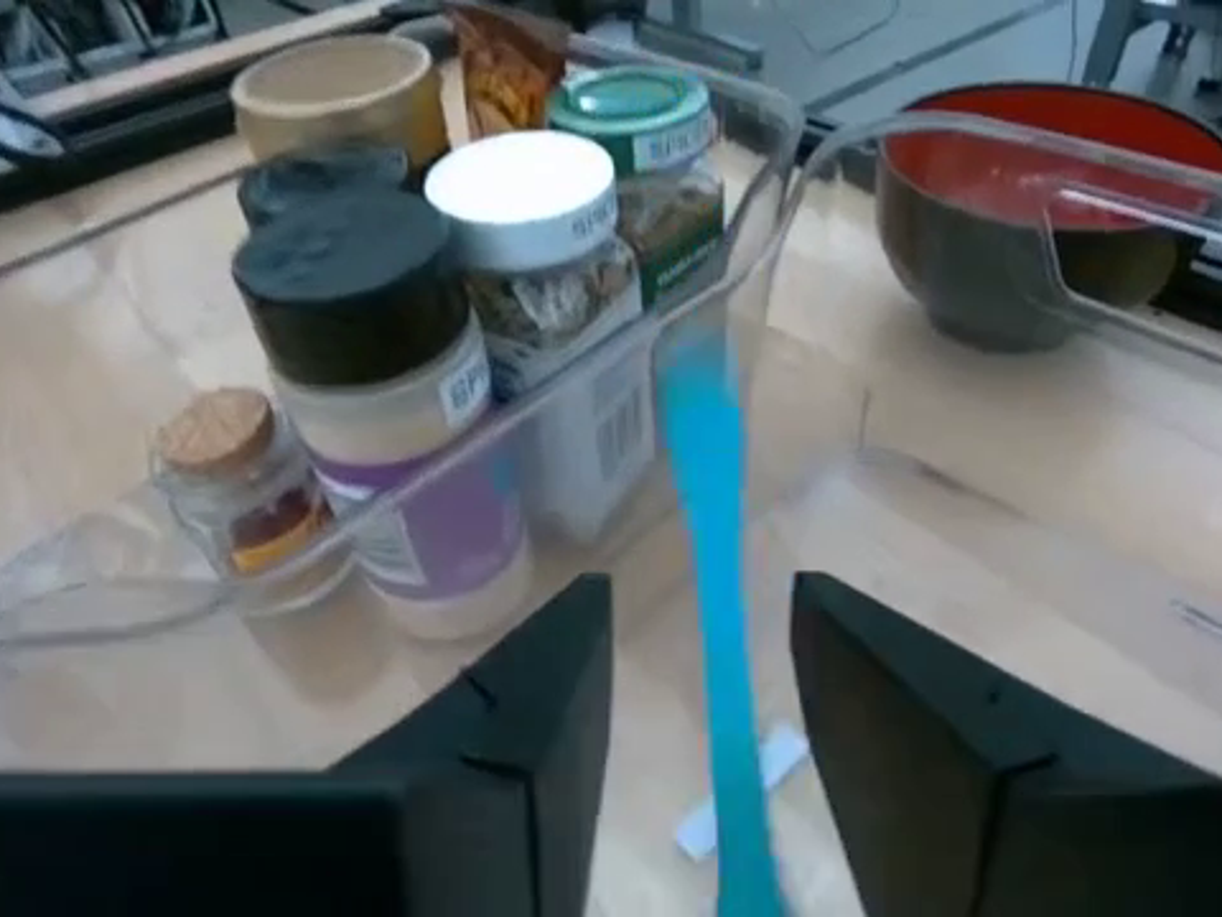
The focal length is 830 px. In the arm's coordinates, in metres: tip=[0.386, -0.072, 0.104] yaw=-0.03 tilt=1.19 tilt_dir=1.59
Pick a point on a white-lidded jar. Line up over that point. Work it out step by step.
White-lidded jar: at (523, 187)
Going straight down, the gripper lands at: (728, 902)
Offset right in the picture ≈ -0.032 m
Offset up in the picture ≈ 0.113 m
Picture right, in the arm's axes = (cos(yaw), sin(yaw)) = (cos(-0.03), sin(-0.03)) = (1.000, -0.030)
Picture up, in the arm's axes = (-sin(yaw), cos(yaw)) = (0.030, 1.000)
Move = offset right × picture right + offset up × picture up = -0.032 × (1.000, -0.030) + 0.113 × (0.030, 1.000) = (-0.029, 0.114) m
Goal = tip + move = (0.386, -0.072) + (-0.029, 0.114) = (0.357, 0.042) m
Length of the move = √((-0.029)² + 0.114²) = 0.118 m
Lined up before the move (within 0.02 m)? 0.118 ≥ 0.02, so no
